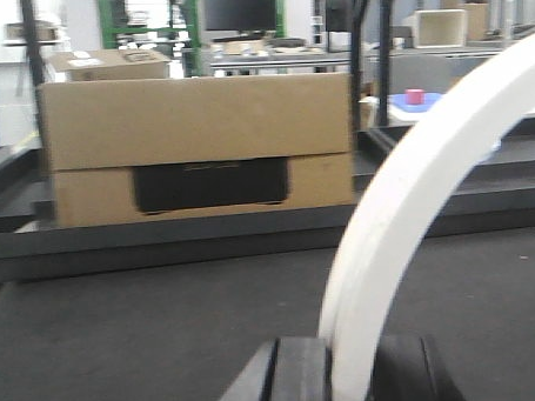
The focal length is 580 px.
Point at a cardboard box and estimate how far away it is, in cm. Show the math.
Location: (200, 147)
Edges: (48, 156), (350, 138)
Span in the image = √((350 − 48)² + (156 − 138)²) = 303 px
Actual span ≈ 43.5 cm
Distance = focal length × actual span ÷ span in the image = 580 × 43.5 ÷ 303 = 83.3 cm
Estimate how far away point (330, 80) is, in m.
0.881
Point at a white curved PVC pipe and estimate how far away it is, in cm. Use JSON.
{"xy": [469, 129], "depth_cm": 9.1}
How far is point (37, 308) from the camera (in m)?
0.818
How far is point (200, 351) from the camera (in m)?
0.707
